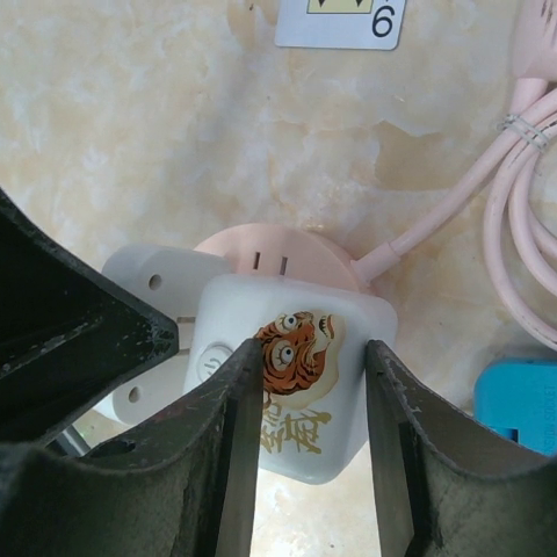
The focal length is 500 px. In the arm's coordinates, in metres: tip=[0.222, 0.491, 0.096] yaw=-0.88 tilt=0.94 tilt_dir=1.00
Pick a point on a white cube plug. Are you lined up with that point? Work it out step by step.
White cube plug: pixel (303, 309)
Going straight down, the gripper lands at: (317, 351)
Error right in the image ~ -0.003 m
Error up in the image ~ 0.012 m
Image right, in the arm's axes = (cos(yaw), sin(yaw)) = (cos(-0.88), sin(-0.88)) = (0.637, -0.771)
Image up, in the arm's axes = (-sin(yaw), cos(yaw)) = (0.771, 0.637)
Move = error right * image right + error up * image up = -0.003 * (0.637, -0.771) + 0.012 * (0.771, 0.637) = (0.007, 0.010) m
Goal = tip + move = (0.222, 0.491) + (0.007, 0.010) = (0.229, 0.501) m
Length of the move = sqrt(0.007**2 + 0.010**2) = 0.012 m
Lined up (within 0.02 m)? 0.012 < 0.02, so yes
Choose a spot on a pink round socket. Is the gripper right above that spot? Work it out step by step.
Pink round socket: pixel (274, 246)
Going straight down, the gripper lands at: (317, 351)
Error right in the image ~ -0.041 m
Error up in the image ~ 0.035 m
Image right, in the arm's axes = (cos(yaw), sin(yaw)) = (cos(-0.88), sin(-0.88)) = (0.637, -0.771)
Image up, in the arm's axes = (-sin(yaw), cos(yaw)) = (0.771, 0.637)
Move = error right * image right + error up * image up = -0.041 * (0.637, -0.771) + 0.035 * (0.771, 0.637) = (0.001, 0.054) m
Goal = tip + move = (0.222, 0.491) + (0.001, 0.054) = (0.223, 0.545) m
Length of the move = sqrt(0.001**2 + 0.054**2) = 0.054 m
Lined up (within 0.02 m)? 0.054 >= 0.02, so no
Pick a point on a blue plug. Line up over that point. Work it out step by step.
Blue plug: pixel (552, 406)
Going straight down, the gripper lands at: (317, 351)
Error right in the image ~ 0.067 m
Error up in the image ~ -0.026 m
Image right, in the arm's axes = (cos(yaw), sin(yaw)) = (cos(-0.88), sin(-0.88)) = (0.637, -0.771)
Image up, in the arm's axes = (-sin(yaw), cos(yaw)) = (0.771, 0.637)
Move = error right * image right + error up * image up = 0.067 * (0.637, -0.771) + (-0.026) * (0.771, 0.637) = (0.023, -0.068) m
Goal = tip + move = (0.222, 0.491) + (0.023, -0.068) = (0.245, 0.423) m
Length of the move = sqrt(0.023**2 + (-0.068)**2) = 0.072 m
Lined up already (within 0.02 m)? 0.072 >= 0.02, so no
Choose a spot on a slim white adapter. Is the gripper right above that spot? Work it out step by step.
Slim white adapter: pixel (142, 270)
Going straight down, the gripper lands at: (317, 351)
Error right in the image ~ -0.062 m
Error up in the image ~ 0.024 m
Image right, in the arm's axes = (cos(yaw), sin(yaw)) = (cos(-0.88), sin(-0.88)) = (0.637, -0.771)
Image up, in the arm's axes = (-sin(yaw), cos(yaw)) = (0.771, 0.637)
Move = error right * image right + error up * image up = -0.062 * (0.637, -0.771) + 0.024 * (0.771, 0.637) = (-0.021, 0.063) m
Goal = tip + move = (0.222, 0.491) + (-0.021, 0.063) = (0.201, 0.554) m
Length of the move = sqrt((-0.021)**2 + 0.063**2) = 0.066 m
Lined up (within 0.02 m)? 0.066 >= 0.02, so no
